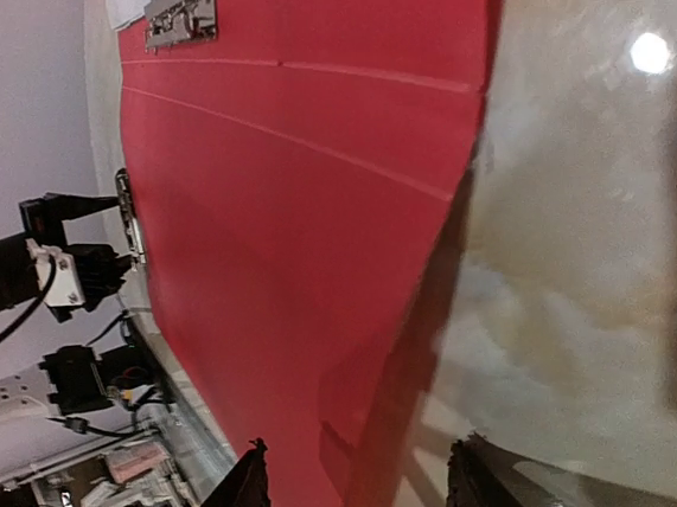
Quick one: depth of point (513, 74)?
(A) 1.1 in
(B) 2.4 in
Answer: (B) 2.4 in
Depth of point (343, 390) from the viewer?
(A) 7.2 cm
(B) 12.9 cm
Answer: (B) 12.9 cm
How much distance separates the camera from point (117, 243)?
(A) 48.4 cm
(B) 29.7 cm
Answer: (A) 48.4 cm
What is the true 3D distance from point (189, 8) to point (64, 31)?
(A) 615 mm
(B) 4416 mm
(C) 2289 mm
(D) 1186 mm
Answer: (A) 615 mm
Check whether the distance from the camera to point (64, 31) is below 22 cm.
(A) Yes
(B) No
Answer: (B) No
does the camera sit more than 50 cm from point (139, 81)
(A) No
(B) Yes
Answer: (A) No
